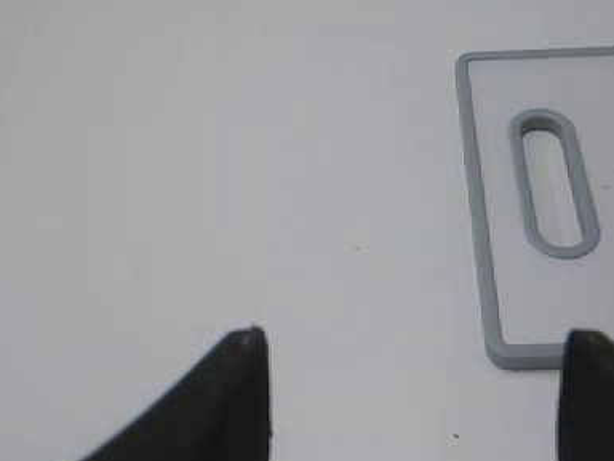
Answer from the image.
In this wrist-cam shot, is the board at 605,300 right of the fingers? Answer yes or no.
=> Yes
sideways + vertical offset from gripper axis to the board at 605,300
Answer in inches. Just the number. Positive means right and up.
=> (4.0, -5.0)
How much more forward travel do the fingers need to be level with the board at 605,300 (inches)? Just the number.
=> 10.1
